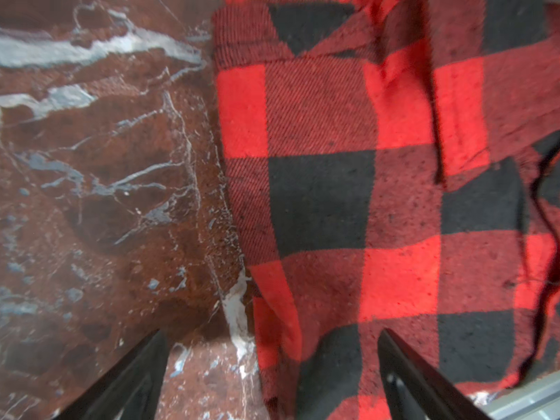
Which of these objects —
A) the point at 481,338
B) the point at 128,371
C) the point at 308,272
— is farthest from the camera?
the point at 481,338

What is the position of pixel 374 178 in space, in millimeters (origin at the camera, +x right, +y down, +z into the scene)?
(35, -11, 90)

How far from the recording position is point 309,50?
0.08 metres

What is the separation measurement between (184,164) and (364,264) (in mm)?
87

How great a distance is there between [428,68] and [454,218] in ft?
0.19

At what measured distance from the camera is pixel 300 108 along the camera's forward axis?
8.2cm

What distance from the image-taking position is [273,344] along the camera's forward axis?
120 mm

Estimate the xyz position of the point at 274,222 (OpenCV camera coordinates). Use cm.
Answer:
(-0.2, 0.4, 8.8)

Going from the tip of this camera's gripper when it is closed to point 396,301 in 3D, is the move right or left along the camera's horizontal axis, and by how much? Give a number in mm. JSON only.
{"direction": "right", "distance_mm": 56}

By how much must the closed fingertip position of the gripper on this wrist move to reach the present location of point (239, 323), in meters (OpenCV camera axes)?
(-0.017, 0.004, 0.026)

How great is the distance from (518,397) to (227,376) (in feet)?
0.83

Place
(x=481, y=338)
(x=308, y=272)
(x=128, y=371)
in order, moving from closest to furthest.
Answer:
(x=128, y=371)
(x=308, y=272)
(x=481, y=338)

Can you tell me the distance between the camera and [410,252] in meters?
0.10

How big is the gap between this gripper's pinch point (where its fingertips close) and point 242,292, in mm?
31

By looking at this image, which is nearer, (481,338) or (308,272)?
(308,272)

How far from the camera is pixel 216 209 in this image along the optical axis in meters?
0.11

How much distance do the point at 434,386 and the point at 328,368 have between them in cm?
4.9

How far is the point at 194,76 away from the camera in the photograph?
0.330 ft

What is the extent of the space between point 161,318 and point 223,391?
0.166 feet

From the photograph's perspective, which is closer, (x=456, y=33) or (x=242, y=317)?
(x=456, y=33)

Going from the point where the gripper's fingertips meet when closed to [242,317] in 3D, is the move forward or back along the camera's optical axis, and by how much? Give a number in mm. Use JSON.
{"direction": "forward", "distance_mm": 26}

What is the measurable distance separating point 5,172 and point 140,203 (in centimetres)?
4.6

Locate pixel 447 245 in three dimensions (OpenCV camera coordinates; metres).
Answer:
(0.072, 0.015, 0.105)

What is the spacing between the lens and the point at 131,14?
0.09 metres

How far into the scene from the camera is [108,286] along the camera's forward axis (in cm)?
9.9

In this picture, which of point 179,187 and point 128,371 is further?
point 179,187

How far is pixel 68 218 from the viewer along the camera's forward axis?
0.09 metres
